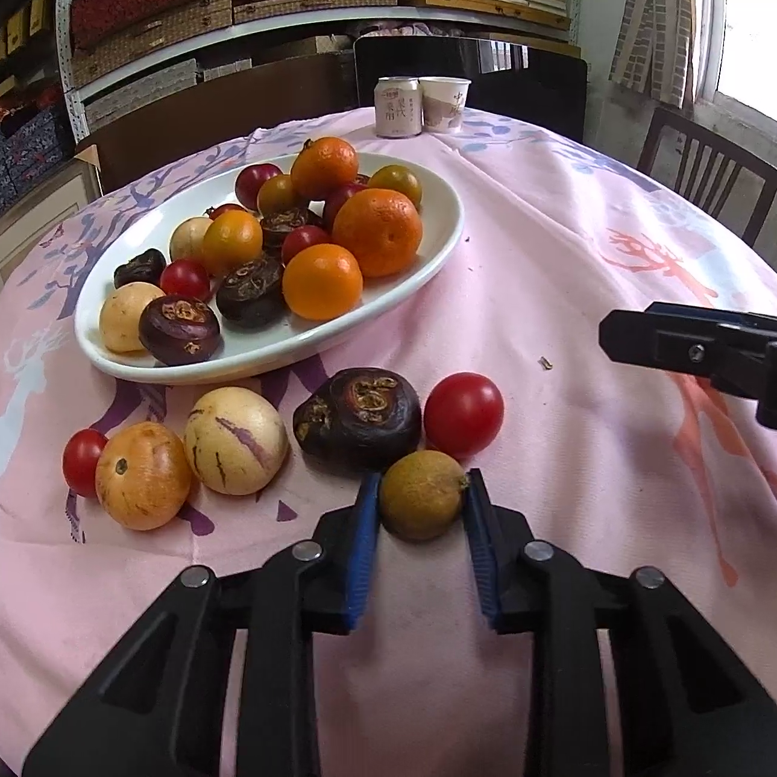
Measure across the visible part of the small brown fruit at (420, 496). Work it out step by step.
Actual size ≈ 3.0 cm
Edge pixels: (413, 543), (429, 449)
Apparent size = √((429 − 413)² + (543 − 449)²) = 95 px
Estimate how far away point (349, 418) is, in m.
0.122
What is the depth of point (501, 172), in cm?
31.9
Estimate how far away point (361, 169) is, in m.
0.261
